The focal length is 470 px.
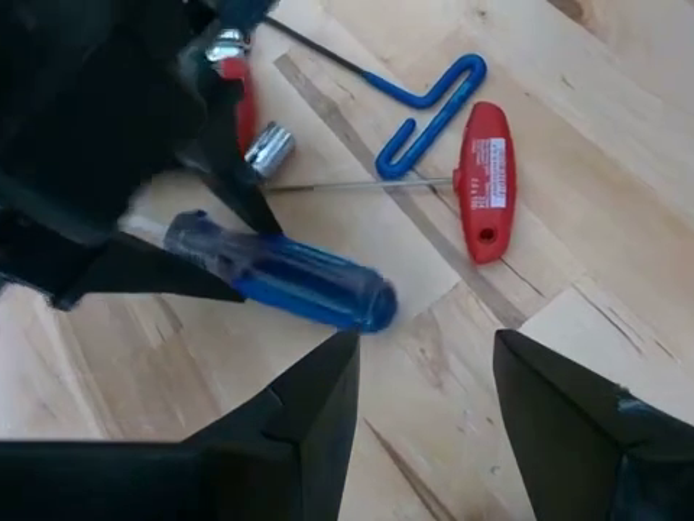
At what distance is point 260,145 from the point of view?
236mm

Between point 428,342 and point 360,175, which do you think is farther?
point 360,175

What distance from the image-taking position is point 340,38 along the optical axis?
0.261 m

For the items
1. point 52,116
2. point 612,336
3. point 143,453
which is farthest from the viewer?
point 612,336

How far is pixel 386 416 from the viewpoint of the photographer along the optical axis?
0.631ft

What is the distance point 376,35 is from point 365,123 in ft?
0.185

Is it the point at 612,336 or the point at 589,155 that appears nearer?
the point at 612,336

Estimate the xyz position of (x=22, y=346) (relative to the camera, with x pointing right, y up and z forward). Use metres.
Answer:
(-0.163, -0.044, 0.248)

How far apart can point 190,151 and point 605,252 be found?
0.176 metres

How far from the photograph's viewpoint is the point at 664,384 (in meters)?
0.169

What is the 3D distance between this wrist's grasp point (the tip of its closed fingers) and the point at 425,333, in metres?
0.093

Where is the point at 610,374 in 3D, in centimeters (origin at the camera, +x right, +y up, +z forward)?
(10.4, -4.5, 17.5)

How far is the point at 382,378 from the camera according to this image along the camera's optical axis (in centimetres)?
19.7

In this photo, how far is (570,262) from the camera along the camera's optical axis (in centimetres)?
19.2

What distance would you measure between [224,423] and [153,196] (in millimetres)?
220

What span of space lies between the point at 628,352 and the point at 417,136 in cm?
13.5

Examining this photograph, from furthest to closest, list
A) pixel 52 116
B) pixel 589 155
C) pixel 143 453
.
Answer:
pixel 589 155 → pixel 52 116 → pixel 143 453

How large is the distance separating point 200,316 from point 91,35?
0.473ft

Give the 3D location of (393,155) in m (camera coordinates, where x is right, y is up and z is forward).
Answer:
(0.024, 0.052, 0.229)

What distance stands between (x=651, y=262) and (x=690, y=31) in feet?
0.399

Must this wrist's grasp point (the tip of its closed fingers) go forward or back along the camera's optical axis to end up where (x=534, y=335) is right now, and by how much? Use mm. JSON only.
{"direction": "forward", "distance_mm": 79}

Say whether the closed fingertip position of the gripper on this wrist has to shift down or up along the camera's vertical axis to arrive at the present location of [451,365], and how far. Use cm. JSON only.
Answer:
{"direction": "down", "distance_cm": 2.5}

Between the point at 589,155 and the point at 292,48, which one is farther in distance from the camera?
the point at 292,48

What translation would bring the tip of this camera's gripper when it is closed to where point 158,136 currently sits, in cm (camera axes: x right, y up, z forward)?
(-6.7, 5.0, 1.3)

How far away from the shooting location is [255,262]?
21.5cm

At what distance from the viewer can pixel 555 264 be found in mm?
194

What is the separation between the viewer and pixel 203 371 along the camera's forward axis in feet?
0.720
